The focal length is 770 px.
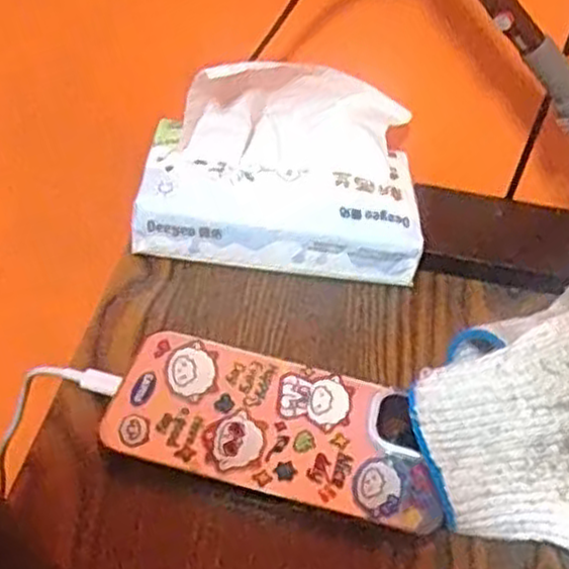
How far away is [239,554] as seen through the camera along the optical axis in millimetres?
292

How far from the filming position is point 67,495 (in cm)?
30.6

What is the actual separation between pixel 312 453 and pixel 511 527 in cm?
8.3

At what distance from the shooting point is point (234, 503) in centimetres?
30.5

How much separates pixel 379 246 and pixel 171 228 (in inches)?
4.19

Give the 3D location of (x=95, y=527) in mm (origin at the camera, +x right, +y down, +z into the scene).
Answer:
(-72, 92, 295)

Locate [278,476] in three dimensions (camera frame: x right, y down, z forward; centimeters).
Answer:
(-0.2, 7.8, 31.3)

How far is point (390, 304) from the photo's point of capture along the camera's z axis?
406 millimetres

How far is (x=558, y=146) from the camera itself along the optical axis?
0.438 m

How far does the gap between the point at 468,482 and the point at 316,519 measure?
0.061 m

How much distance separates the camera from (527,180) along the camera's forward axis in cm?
46.0

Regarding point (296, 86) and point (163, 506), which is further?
point (296, 86)

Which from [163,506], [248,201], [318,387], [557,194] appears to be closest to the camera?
[163,506]

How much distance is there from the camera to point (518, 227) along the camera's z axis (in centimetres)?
44.9

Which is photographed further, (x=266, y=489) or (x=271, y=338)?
(x=271, y=338)

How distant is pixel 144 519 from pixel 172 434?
0.037 meters

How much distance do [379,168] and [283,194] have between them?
0.187 feet

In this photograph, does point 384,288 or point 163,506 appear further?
point 384,288

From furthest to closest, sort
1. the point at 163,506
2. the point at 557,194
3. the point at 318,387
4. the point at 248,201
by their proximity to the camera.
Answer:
the point at 557,194 → the point at 248,201 → the point at 318,387 → the point at 163,506

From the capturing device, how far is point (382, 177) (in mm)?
412

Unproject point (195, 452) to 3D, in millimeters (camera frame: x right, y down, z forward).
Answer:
(-36, 68, 316)

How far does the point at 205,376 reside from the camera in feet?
1.129

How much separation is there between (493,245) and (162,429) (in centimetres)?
22.2
